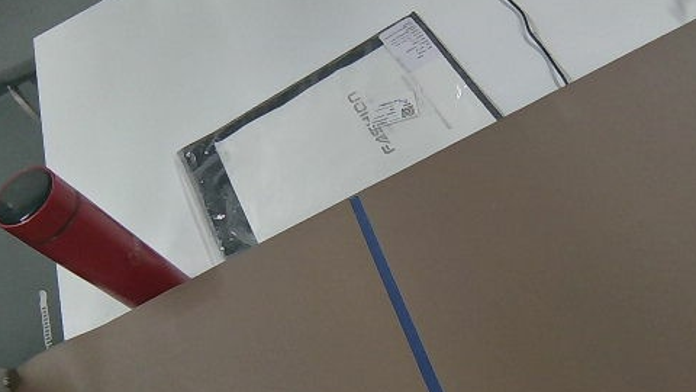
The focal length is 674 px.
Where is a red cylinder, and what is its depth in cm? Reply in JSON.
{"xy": [82, 233], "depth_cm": 59.1}
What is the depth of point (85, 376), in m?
0.624
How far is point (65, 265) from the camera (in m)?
0.605
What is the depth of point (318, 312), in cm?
59.1
